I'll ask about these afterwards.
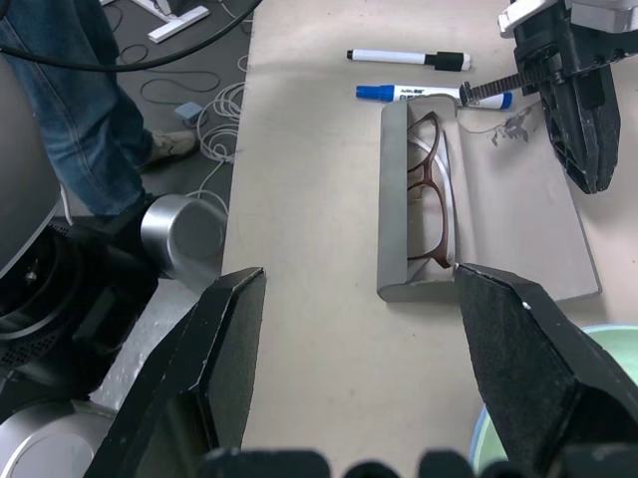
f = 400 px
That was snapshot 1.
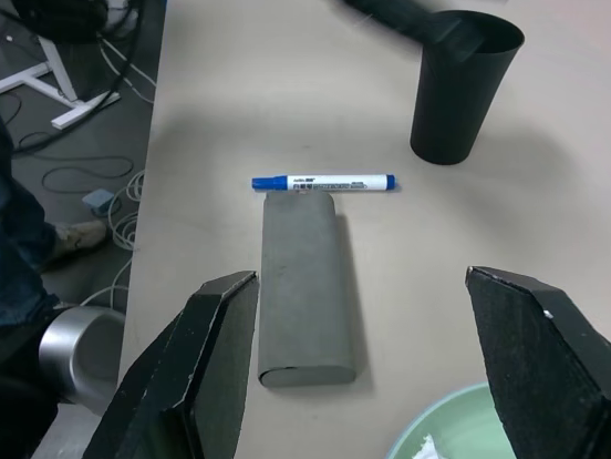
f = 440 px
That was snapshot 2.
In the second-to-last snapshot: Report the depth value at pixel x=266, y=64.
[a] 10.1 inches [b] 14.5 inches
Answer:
b
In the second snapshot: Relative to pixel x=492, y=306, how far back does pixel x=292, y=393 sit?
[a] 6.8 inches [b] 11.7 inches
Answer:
a
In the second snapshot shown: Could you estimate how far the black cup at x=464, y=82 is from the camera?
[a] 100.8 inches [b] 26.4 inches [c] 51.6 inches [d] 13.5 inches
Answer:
d
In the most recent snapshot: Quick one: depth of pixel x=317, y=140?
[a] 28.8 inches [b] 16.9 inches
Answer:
b
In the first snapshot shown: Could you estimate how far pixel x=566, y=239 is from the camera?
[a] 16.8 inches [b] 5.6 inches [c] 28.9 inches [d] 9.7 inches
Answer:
d
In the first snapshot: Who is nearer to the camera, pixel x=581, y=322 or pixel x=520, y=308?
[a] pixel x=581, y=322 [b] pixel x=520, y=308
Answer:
b
